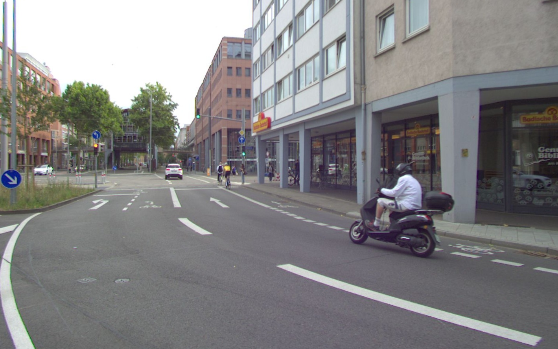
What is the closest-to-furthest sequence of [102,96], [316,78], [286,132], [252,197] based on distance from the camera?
[316,78]
[252,197]
[286,132]
[102,96]

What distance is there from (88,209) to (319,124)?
36.7 feet

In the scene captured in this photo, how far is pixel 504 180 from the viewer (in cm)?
1316

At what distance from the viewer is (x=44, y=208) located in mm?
12643

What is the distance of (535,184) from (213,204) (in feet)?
36.1

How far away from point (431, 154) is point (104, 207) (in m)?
12.7

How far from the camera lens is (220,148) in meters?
63.2

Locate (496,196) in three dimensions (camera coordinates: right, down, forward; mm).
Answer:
(3316, 320, 6323)

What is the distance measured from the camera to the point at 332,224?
10956mm

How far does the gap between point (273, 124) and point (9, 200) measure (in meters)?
15.7

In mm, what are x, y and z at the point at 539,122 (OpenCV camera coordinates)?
(7701, -1512, 12234)

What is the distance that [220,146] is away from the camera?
6326cm

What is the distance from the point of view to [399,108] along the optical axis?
44.0 feet

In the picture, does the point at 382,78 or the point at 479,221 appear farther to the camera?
the point at 382,78

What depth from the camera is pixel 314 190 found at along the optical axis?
24167mm

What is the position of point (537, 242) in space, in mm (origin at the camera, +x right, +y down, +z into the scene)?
(5178, 1312, 8411)

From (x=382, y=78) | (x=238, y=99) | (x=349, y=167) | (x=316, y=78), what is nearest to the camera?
(x=382, y=78)

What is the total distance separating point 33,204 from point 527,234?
14.0 meters

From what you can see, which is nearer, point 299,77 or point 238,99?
point 299,77

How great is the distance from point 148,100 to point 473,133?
247ft

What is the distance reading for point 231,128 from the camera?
5814 centimetres

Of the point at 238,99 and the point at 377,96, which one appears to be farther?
the point at 238,99

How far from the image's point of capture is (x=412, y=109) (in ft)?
48.0
